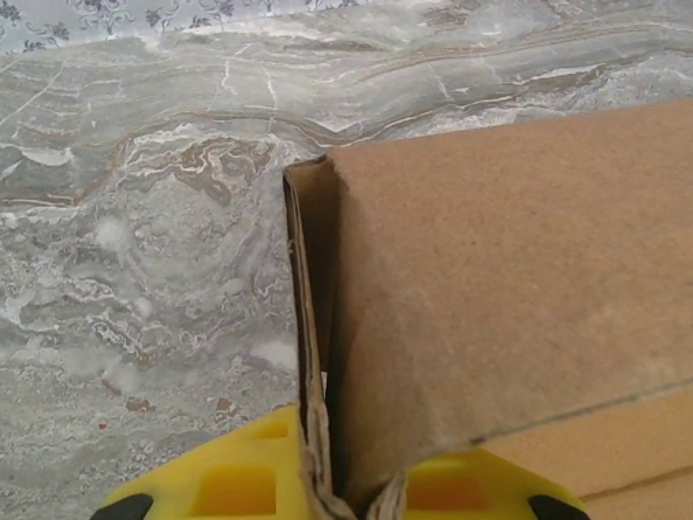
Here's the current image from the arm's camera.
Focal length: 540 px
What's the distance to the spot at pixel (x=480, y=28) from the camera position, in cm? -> roughly 37.7cm
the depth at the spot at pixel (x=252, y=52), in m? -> roughly 0.347m
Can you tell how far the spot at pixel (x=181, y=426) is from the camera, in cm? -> roughly 21.0cm
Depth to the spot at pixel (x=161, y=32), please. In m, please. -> roughly 0.356m
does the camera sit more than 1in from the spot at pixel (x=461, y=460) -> yes
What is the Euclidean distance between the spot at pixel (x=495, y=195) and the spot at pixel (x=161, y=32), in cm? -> roughly 34.1cm
